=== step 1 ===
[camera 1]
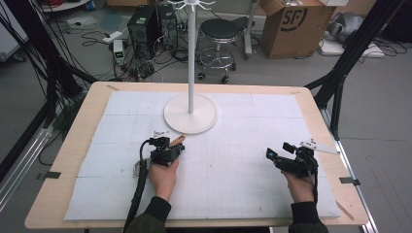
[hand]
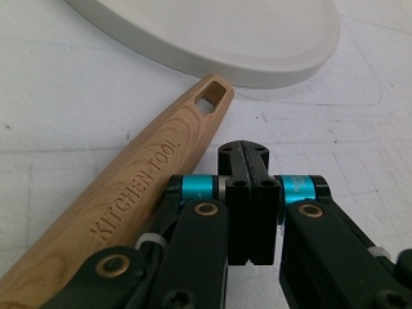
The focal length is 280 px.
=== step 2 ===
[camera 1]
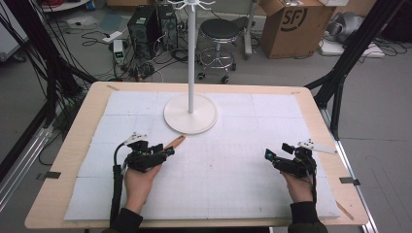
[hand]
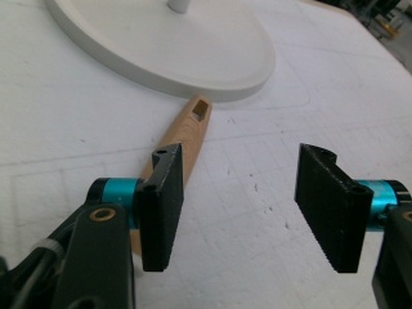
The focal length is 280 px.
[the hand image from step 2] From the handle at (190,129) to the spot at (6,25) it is 13.2 centimetres.
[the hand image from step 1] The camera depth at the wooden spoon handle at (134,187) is 7.5 centimetres.
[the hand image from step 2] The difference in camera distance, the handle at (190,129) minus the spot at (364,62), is -27.4 centimetres.
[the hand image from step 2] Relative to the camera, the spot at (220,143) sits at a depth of 19.1 centimetres.
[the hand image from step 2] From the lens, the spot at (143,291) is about 11.9 centimetres away.
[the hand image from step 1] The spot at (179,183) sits 8.0 centimetres from the camera.
